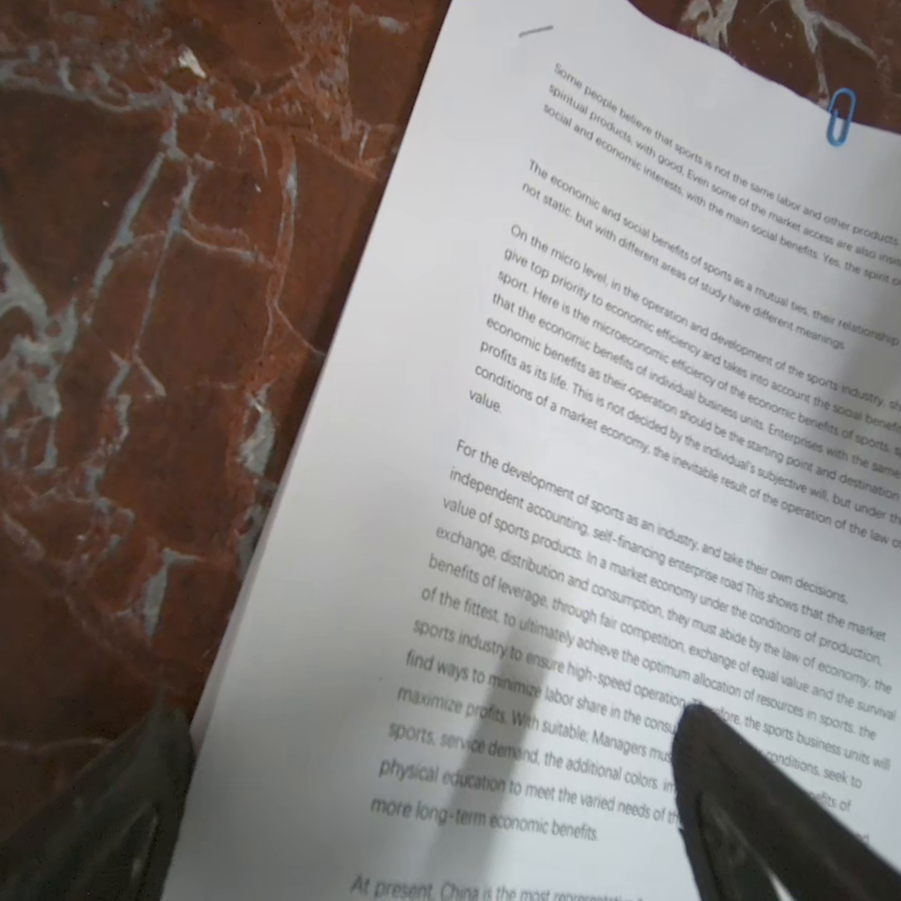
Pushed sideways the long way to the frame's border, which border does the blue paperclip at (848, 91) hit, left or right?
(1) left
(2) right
(1)
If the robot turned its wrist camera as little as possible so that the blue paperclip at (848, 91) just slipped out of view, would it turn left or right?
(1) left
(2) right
(1)
